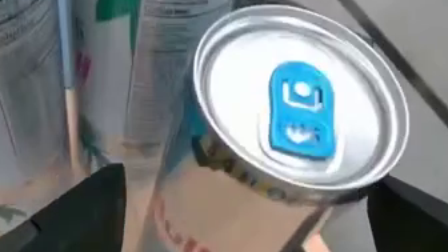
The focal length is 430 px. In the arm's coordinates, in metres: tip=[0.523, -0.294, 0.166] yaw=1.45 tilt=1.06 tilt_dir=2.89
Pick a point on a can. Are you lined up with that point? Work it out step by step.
Can: pixel (275, 172)
Going straight down, the gripper lands at: (254, 193)
Error right in the image ~ -0.003 m
Error up in the image ~ -0.007 m (as if seen from straight overhead; perspective puts the point's pixel above the landing spot)
Image right, in the arm's axes = (cos(yaw), sin(yaw)) = (cos(1.45), sin(1.45)) = (0.121, 0.993)
Image up, in the arm's axes = (-sin(yaw), cos(yaw)) = (-0.993, 0.121)
Move = error right * image right + error up * image up = -0.003 * (0.121, 0.993) + (-0.007) * (-0.993, 0.121) = (0.007, -0.004) m
Target = tip + move = (0.523, -0.294) + (0.007, -0.004) = (0.530, -0.298) m
Length of the move = sqrt(0.007**2 + (-0.004)**2) = 0.008 m
Lined up (within 0.02 m)? 0.008 < 0.02, so yes
